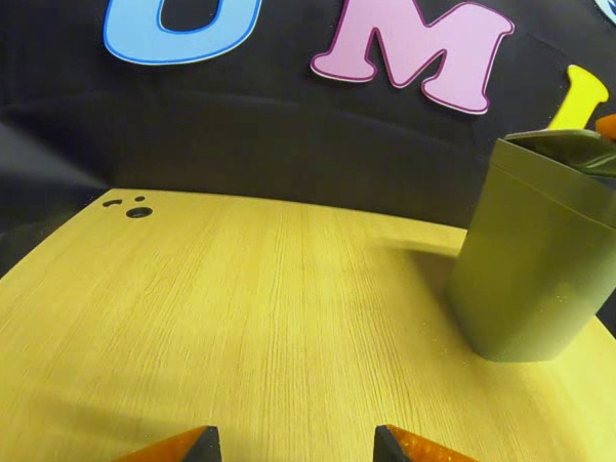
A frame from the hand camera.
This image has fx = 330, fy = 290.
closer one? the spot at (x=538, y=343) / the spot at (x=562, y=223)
spot at (x=562, y=223)
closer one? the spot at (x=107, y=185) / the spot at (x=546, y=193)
spot at (x=546, y=193)
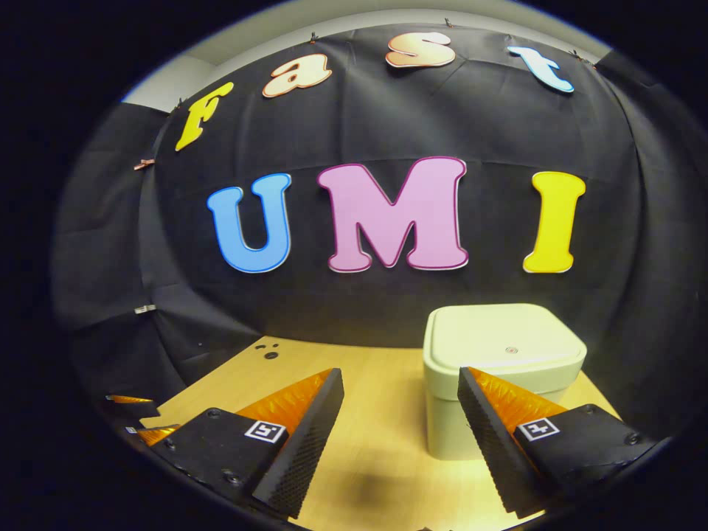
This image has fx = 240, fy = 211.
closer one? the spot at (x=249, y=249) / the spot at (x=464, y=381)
spot at (x=464, y=381)
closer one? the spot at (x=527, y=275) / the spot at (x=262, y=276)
spot at (x=527, y=275)
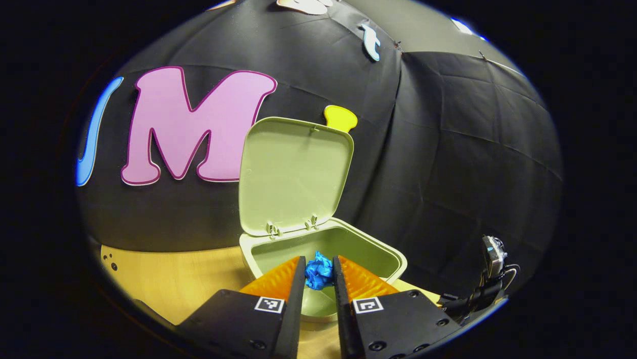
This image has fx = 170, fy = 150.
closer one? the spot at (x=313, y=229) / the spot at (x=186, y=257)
spot at (x=313, y=229)
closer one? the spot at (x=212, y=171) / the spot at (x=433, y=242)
spot at (x=212, y=171)
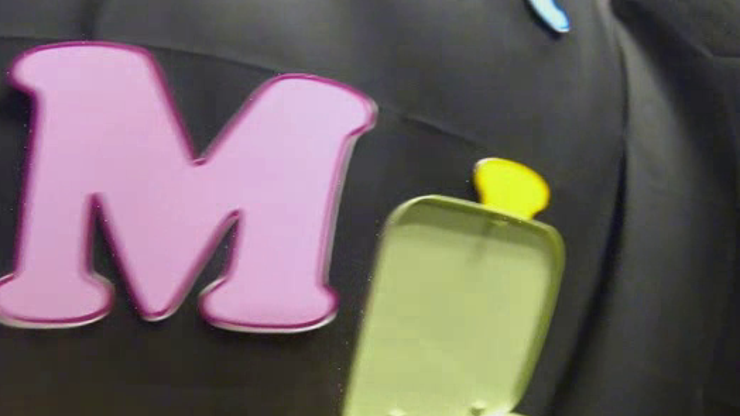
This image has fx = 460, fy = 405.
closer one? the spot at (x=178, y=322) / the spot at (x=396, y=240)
spot at (x=396, y=240)
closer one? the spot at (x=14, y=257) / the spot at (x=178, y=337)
spot at (x=14, y=257)
